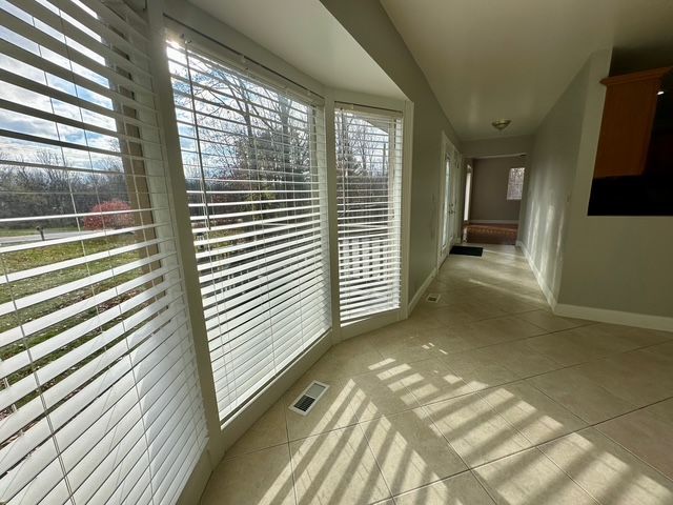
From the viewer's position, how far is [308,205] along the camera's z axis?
181cm

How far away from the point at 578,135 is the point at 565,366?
2.07 meters

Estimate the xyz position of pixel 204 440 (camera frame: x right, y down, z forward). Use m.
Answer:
(-0.59, 0.84, 1.22)

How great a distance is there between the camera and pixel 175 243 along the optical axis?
1.03 metres

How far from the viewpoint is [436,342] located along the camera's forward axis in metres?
2.30

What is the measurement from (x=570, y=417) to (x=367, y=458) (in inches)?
45.8

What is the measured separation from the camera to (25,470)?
21.9 inches

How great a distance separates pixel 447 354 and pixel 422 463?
992 millimetres

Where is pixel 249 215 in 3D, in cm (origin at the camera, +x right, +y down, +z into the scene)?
(-44, -19, 137)

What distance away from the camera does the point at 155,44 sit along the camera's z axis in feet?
2.99

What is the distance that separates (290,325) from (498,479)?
4.18 ft

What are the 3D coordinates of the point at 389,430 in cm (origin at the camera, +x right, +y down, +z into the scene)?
(28, 95, 145)

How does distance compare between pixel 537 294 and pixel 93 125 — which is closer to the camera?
pixel 93 125

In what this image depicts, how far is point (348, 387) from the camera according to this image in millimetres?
1787

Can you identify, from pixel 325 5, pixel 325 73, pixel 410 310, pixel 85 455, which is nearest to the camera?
pixel 85 455

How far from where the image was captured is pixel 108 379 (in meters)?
0.76

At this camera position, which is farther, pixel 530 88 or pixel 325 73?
pixel 530 88

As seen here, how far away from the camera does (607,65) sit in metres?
2.25

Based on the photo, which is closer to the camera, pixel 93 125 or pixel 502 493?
pixel 93 125

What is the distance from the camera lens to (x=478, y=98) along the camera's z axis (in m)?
3.37

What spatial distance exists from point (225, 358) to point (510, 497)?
1.37 meters

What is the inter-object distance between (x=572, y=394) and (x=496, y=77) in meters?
2.86

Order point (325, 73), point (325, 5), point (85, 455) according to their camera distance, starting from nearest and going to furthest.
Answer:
point (85, 455), point (325, 5), point (325, 73)
